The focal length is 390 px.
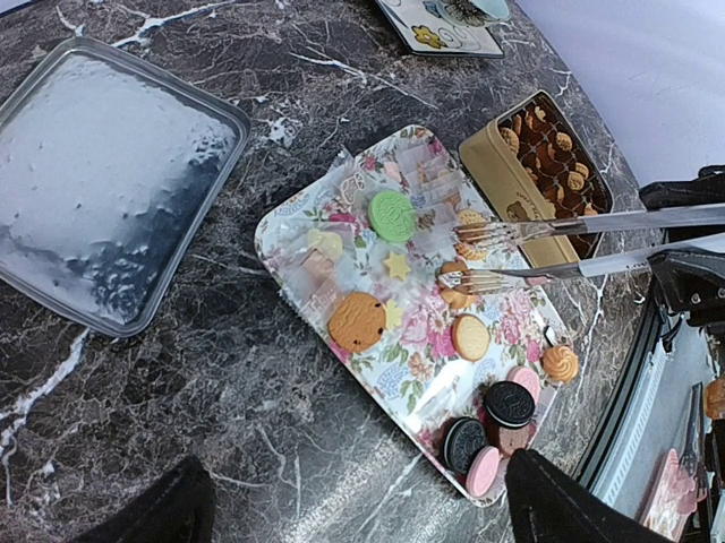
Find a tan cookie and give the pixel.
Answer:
(455, 273)

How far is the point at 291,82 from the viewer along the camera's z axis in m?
0.311

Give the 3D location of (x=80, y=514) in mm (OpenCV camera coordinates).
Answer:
(-163, 145, 162)

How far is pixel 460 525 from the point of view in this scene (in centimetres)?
27.4

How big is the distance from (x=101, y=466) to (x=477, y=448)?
0.271 m

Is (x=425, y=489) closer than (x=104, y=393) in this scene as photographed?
No

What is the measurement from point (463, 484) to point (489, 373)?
0.101m

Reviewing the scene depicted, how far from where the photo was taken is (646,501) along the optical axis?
1.372ft

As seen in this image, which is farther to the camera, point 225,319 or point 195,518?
point 225,319

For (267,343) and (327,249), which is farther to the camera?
(327,249)

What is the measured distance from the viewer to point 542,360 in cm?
36.1

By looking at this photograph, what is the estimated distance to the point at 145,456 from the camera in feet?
0.631

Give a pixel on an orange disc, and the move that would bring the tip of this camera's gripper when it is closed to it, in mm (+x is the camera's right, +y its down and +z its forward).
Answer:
[358, 321], offset (2, -20, 176)

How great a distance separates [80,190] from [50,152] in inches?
1.64

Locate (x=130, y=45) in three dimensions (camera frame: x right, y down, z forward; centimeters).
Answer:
(-18.4, -18.9, 24.8)

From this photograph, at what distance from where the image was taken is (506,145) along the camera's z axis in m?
0.335

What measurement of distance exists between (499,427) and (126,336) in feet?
0.937

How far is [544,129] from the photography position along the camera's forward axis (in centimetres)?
41.0

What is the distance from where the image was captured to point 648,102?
23.55 inches
